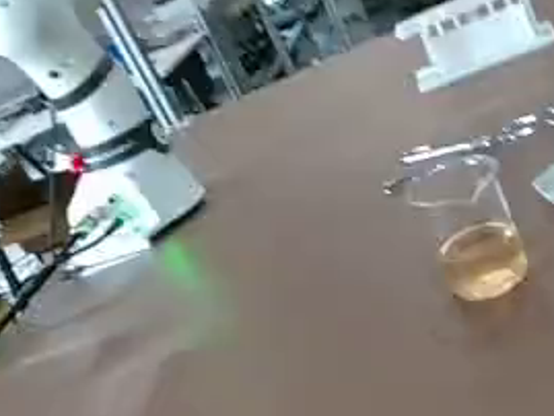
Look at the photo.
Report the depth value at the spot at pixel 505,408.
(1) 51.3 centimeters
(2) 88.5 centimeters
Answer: (1)
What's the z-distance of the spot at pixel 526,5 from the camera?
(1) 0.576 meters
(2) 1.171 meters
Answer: (2)
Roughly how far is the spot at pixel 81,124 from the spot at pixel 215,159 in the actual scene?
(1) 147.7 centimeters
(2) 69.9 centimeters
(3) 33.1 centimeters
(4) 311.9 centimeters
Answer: (3)
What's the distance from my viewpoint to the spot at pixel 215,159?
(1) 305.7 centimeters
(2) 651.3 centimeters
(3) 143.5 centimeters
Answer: (3)
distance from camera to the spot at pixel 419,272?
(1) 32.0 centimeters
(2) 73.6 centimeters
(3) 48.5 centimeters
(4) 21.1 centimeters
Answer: (2)
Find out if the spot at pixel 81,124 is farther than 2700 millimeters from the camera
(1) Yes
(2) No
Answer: (2)
